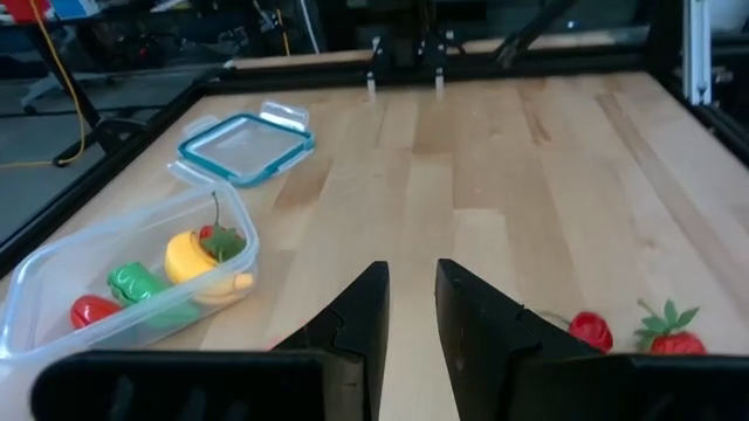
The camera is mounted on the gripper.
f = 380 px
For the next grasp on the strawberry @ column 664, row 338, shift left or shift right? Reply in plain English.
The answer is right.
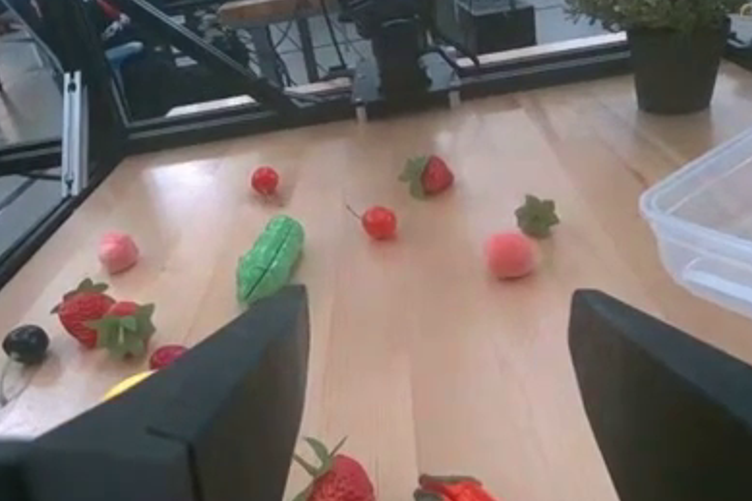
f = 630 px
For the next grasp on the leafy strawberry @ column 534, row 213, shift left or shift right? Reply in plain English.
The answer is right.
